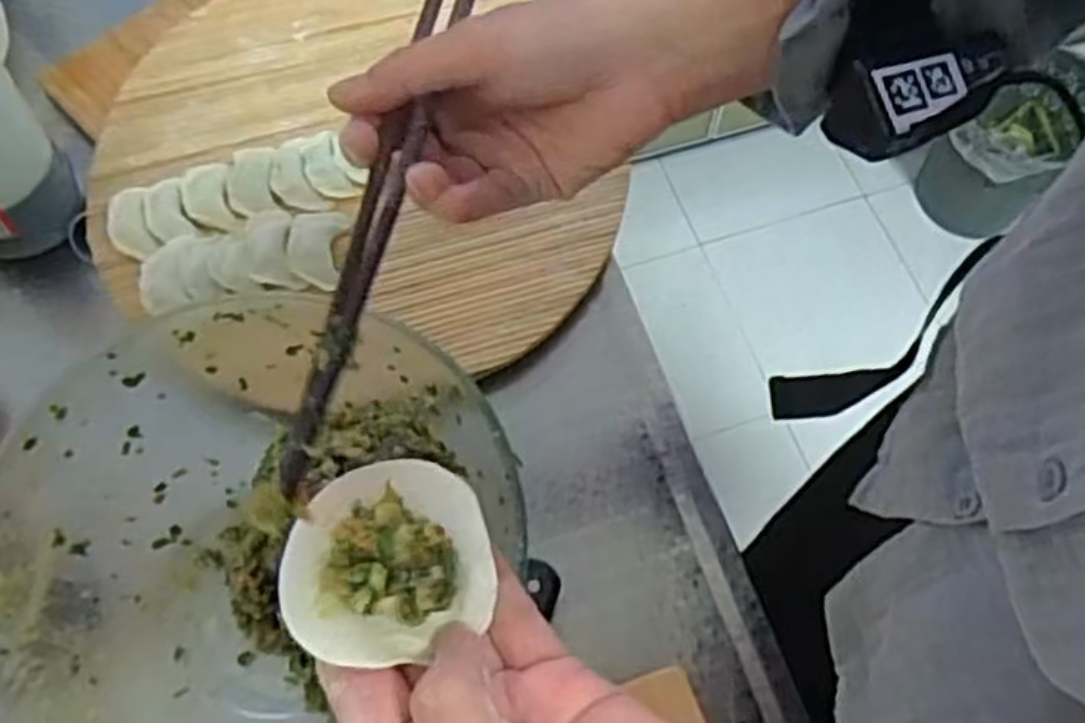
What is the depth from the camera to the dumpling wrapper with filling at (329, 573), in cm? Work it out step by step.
Edge pixels: (278, 567), (497, 567)
Physical size across the line of sight ~ 6.5 cm
Size in the image = 497 - 278 = 219 px
Focal length ~ 980 px
Depth = focal length * physical size / size in the image = 980 * 6.5 / 219 = 29.1 cm
